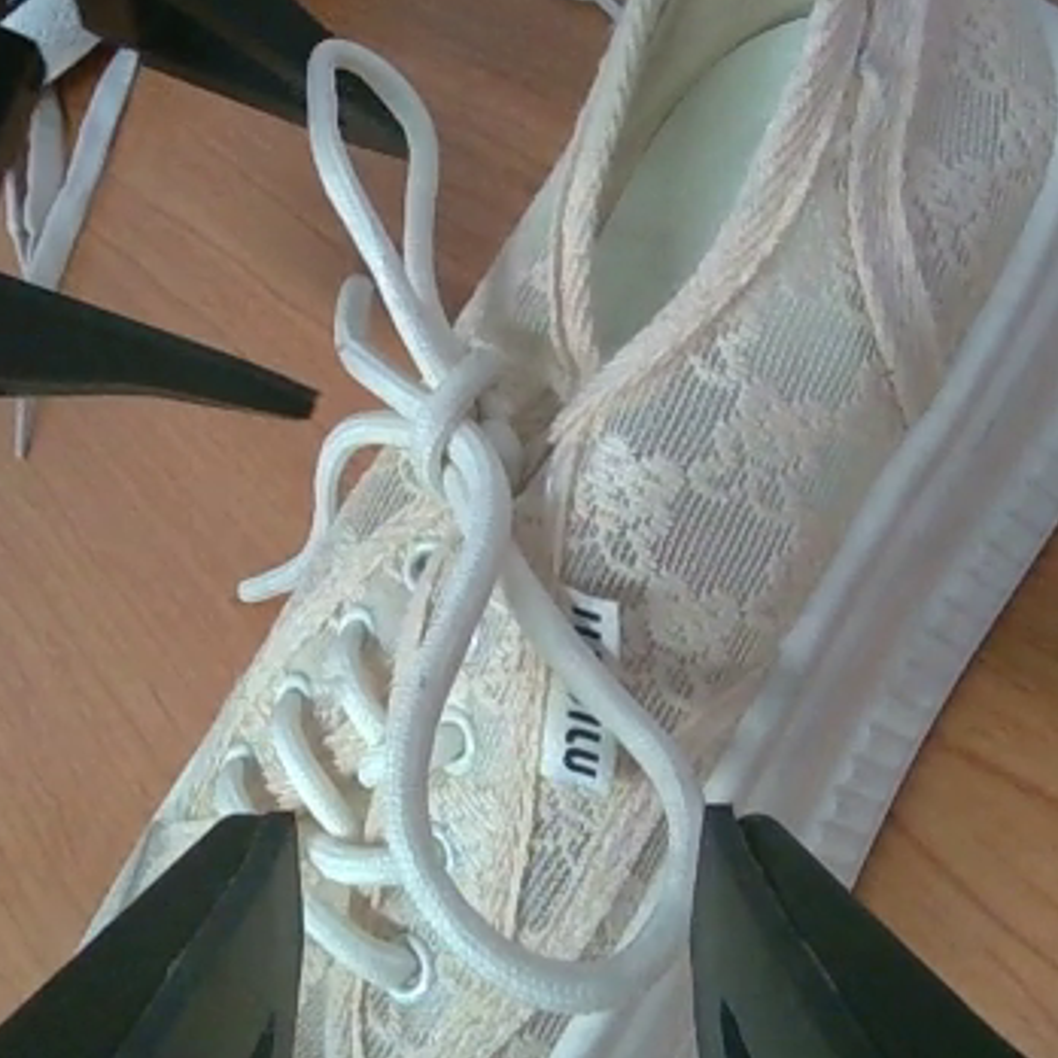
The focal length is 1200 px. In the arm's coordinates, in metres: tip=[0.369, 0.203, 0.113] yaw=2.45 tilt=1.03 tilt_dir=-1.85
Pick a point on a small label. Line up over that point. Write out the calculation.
Small label: pixel (579, 752)
Where the gripper would land: (893, 955)
Gap right in the picture ≈ -0.019 m
Gap up in the picture ≈ 0.021 m
Picture right, in the arm's axes = (cos(yaw), sin(yaw)) = (cos(2.45), sin(2.45)) = (-0.770, 0.638)
Picture up, in the arm's axes = (-sin(yaw), cos(yaw)) = (-0.638, -0.770)
Move = gap right × picture right + gap up × picture up = -0.019 × (-0.770, 0.638) + 0.021 × (-0.638, -0.770) = (0.001, -0.028) m
New position = tip + move = (0.369, 0.203) + (0.001, -0.028) = (0.370, 0.175) m
Distance to move = √(0.001² + (-0.028)²) = 0.028 m
Lined up before the move (within 0.02 m)? 0.028 ≥ 0.02, so no
